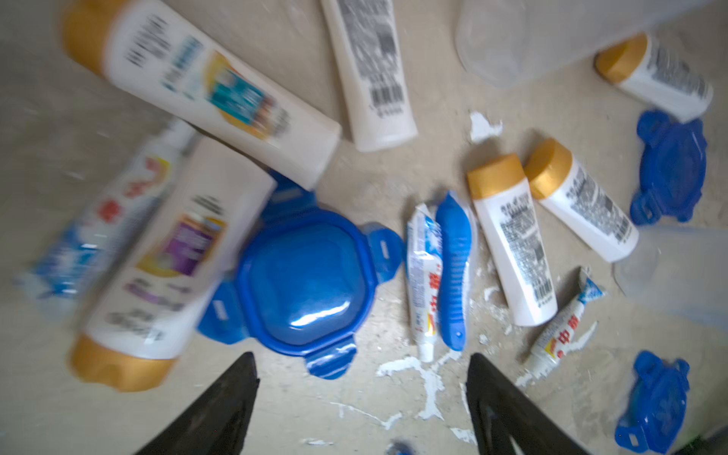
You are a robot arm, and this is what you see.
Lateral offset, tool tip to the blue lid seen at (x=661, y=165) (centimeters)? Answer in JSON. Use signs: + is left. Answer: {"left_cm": -28.6}
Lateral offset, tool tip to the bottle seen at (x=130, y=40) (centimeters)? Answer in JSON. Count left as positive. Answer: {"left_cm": 10.0}
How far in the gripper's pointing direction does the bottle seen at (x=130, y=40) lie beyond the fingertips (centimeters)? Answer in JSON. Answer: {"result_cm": 6.9}
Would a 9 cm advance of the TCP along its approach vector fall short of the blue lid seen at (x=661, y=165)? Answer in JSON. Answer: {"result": true}
